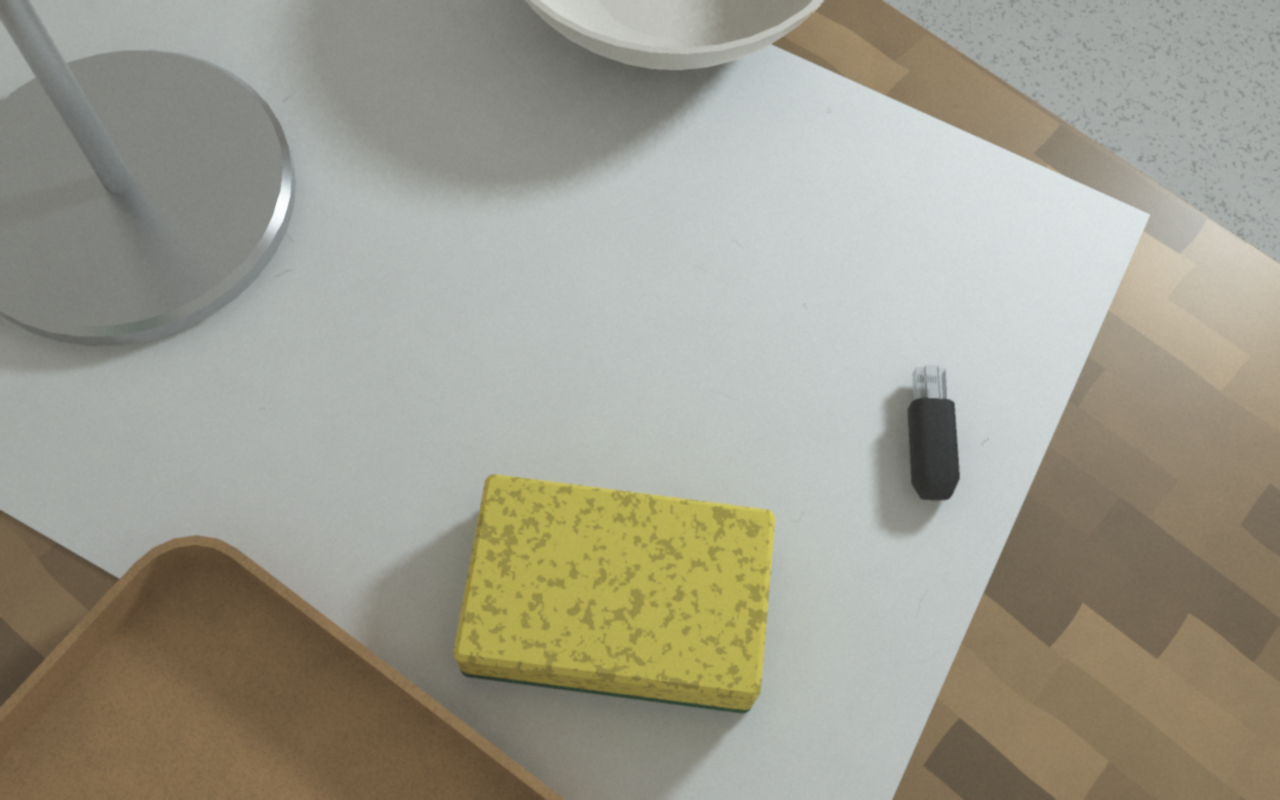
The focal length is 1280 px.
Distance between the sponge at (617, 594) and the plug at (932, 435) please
13.7 cm
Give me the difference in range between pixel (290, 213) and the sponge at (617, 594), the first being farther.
8.5 cm
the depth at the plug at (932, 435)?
48.6 cm
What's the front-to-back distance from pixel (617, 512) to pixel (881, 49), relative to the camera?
12.5 cm
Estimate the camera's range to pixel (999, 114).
56.7 cm
